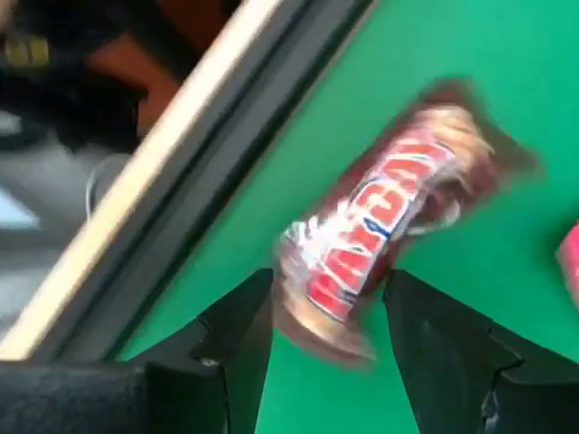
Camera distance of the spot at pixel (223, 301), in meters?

0.082 meters

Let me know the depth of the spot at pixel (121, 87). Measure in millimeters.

675 millimeters

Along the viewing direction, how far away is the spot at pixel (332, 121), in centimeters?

13.3 centimeters

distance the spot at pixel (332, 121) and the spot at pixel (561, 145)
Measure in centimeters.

7.5 centimeters

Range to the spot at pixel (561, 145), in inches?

5.0 inches

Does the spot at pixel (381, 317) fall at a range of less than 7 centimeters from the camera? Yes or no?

No

